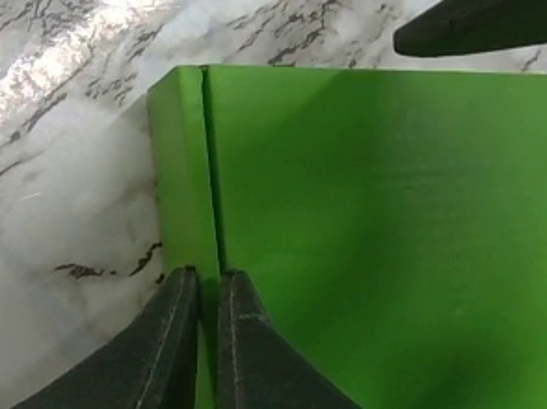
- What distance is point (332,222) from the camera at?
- 0.164 metres
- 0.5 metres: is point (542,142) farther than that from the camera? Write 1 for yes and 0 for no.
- 0
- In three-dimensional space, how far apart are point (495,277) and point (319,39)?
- 0.078 metres
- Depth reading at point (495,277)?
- 0.187 metres
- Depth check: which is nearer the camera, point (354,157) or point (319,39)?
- point (354,157)
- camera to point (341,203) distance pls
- 0.166 metres
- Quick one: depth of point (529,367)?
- 0.190 metres
